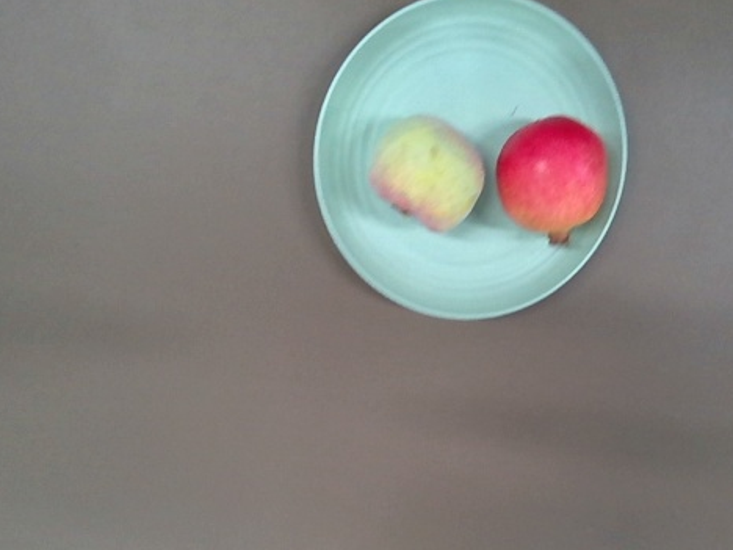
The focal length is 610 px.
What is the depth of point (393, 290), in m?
0.48
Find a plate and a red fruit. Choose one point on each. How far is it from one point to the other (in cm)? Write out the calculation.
Plate: pixel (462, 49), depth ≈ 42.9 cm
Red fruit: pixel (552, 177), depth ≈ 39.7 cm
Gap in the image plane ≈ 11.6 cm
Depth gap = 42.9 - 39.7 = 3.2 cm
Distance = √(gap in the image plane² + depth gap²) = √(11.6² + 3.2²) = 12.0 cm
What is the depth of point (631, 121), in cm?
45.2
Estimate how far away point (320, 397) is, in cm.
52.2
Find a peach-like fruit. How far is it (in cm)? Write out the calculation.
Location: (428, 171)
Edges: (381, 139), (475, 202)
Size in the image = √((475 - 381)² + (202 - 139)²) = 113 px
Physical size ≈ 7.8 cm
Depth = focal length · physical size / size in the image = 610 · 7.8 / 113 = 42.1 cm
